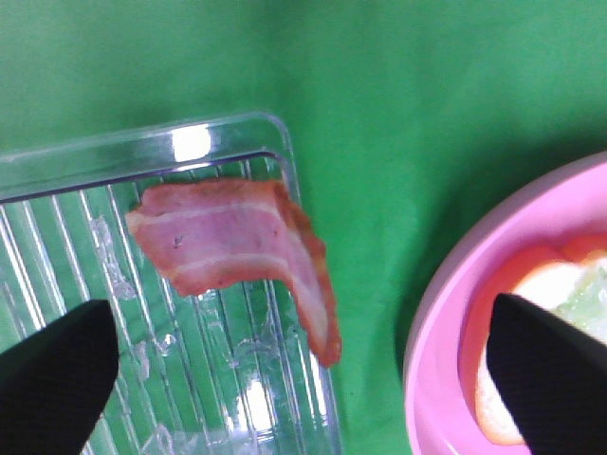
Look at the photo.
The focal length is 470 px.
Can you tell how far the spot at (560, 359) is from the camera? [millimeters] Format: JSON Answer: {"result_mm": 93}
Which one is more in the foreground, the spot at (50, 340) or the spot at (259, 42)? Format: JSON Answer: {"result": "spot at (50, 340)"}
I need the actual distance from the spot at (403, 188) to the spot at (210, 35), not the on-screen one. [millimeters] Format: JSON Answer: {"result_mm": 102}
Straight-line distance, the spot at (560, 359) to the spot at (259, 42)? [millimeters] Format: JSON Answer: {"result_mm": 148}
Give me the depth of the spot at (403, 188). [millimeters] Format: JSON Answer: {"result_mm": 206}
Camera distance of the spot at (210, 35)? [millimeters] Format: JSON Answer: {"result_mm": 182}
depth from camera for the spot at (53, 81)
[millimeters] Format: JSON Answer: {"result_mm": 180}
